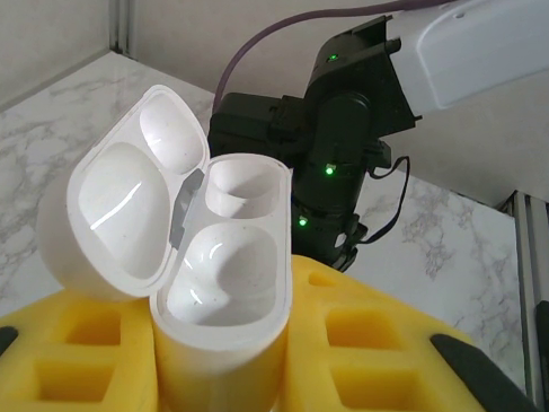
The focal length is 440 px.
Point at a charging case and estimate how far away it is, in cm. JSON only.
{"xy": [167, 225], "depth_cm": 7.9}
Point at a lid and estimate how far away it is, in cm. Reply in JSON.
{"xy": [109, 230], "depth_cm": 6.7}
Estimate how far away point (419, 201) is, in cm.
61.5
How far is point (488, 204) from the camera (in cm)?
70.0
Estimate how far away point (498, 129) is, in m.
0.635
